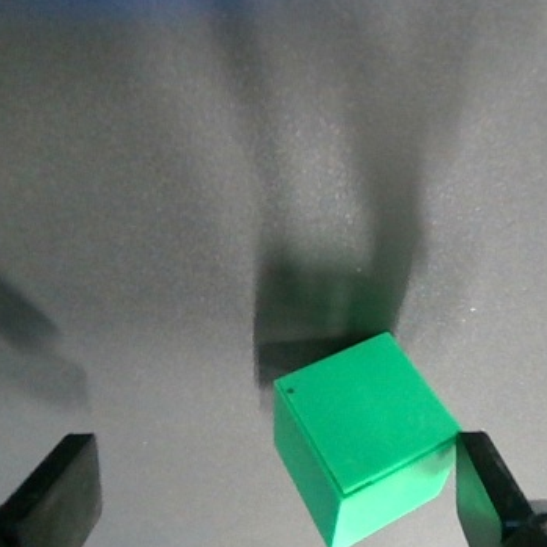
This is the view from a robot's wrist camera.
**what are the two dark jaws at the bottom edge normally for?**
They close on an object so the robot can hold and move it.

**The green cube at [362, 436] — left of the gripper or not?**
No.

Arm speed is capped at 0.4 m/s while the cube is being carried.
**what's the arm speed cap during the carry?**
The cap is 0.4 m/s.

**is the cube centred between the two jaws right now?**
No, it's over by the right jaw with a gap on the left.

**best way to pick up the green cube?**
squarely, by two opposite faces

